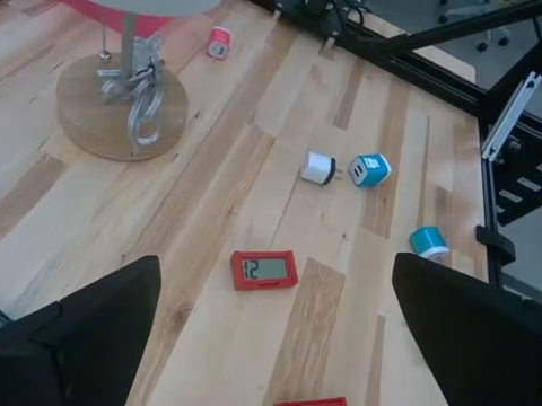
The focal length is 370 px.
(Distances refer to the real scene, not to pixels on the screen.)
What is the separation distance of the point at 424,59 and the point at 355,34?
0.490ft

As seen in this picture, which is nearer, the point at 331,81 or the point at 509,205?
the point at 331,81

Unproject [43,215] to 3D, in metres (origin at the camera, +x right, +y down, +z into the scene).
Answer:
(-0.213, 0.012, 0.328)

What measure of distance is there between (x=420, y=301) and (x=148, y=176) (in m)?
0.346

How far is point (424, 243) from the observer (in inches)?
17.63

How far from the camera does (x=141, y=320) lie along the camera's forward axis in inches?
3.54

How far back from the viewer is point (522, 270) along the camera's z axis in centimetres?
182.6

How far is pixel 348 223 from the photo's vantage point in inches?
17.79

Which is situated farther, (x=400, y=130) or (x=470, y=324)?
(x=400, y=130)

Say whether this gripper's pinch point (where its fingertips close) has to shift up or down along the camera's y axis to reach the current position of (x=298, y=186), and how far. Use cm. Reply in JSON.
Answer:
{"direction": "up", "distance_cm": 4.0}

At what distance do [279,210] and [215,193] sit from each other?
0.253 feet

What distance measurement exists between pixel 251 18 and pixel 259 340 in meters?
0.546

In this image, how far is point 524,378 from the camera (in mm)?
66

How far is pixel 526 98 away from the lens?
24.83 inches

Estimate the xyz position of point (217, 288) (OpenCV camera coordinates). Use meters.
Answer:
(-0.052, 0.082, 0.349)

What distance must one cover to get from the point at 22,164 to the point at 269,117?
11.98 inches

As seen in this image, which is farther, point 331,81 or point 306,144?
point 331,81

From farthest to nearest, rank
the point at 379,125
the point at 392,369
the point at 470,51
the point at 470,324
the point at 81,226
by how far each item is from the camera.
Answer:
the point at 470,51 → the point at 379,125 → the point at 392,369 → the point at 81,226 → the point at 470,324

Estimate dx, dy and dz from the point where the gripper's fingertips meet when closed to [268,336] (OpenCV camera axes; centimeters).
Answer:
(-0.6, 10.5, 23.1)

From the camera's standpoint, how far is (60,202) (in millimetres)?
341

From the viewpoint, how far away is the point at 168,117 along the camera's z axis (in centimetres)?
40.2

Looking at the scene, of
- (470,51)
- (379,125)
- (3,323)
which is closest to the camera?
(3,323)

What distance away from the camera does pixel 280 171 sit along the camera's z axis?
18.15 inches

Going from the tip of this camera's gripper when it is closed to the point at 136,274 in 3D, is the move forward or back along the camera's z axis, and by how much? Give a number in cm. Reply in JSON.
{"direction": "back", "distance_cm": 2.2}

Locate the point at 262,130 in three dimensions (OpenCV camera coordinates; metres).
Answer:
(-0.012, -0.097, 0.492)

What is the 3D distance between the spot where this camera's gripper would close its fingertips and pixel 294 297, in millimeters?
274

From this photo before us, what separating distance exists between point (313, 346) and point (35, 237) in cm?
27.6
